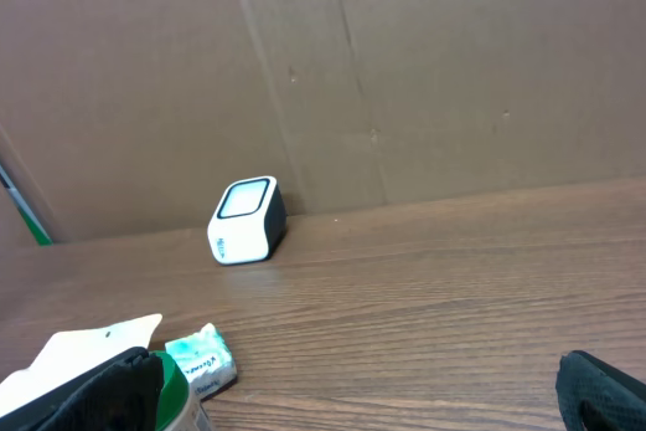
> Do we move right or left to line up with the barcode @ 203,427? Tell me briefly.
Left, as far as I can tell.
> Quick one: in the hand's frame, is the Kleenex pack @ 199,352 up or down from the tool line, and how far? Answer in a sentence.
The up/down move of the end effector in its own frame that lines it up with the Kleenex pack @ 199,352 is 196 mm down.
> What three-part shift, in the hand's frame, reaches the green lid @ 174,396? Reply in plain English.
Roughly 128 mm to the left, 142 mm down and 118 mm forward.
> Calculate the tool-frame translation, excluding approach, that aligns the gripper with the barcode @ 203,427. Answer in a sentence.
The sideways and vertical offset from the gripper's axis to the barcode @ 203,427 is 119 mm to the left and 184 mm down.
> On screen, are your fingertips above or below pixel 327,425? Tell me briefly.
In the image, the fingertips are above pixel 327,425.
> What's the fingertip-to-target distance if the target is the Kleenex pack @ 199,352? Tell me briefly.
roughly 334 mm
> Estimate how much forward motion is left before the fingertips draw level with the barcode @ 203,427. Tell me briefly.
128 mm or so.
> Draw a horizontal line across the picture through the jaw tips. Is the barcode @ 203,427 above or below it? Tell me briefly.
In the picture, the barcode @ 203,427 is below the jaw tips.
